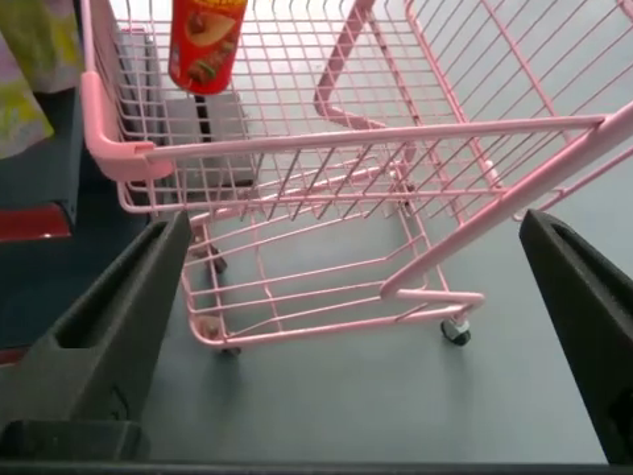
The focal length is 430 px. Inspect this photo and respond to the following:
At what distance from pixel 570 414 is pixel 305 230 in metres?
0.756

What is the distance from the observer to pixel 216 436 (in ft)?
2.880

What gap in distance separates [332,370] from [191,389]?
304 millimetres

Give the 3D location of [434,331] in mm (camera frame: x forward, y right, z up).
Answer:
(1043, 282, -228)

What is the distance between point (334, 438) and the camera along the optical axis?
0.907 metres

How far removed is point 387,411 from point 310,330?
266 mm

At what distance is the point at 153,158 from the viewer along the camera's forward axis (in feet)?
0.913

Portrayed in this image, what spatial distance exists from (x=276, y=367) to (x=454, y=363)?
416 mm

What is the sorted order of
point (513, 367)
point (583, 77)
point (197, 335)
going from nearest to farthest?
point (197, 335) → point (513, 367) → point (583, 77)

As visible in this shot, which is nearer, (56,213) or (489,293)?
(56,213)

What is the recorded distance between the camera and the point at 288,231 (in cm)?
109.7

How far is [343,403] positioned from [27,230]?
27.39 inches

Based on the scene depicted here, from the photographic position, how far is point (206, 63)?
1.407ft

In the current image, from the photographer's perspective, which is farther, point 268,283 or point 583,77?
point 583,77

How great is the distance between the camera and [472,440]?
3.099 ft

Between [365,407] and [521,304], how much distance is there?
490 mm

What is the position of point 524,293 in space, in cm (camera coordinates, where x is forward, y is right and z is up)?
(112.3, 53.8, -14.6)

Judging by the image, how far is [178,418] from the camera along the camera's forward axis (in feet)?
2.889

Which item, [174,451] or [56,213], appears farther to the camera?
[174,451]

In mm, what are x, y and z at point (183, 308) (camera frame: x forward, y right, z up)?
(979, -299, -160)

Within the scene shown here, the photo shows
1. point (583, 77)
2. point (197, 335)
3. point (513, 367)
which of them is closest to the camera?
point (197, 335)

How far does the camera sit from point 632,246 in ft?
4.089

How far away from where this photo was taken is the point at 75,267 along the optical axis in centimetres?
84.3
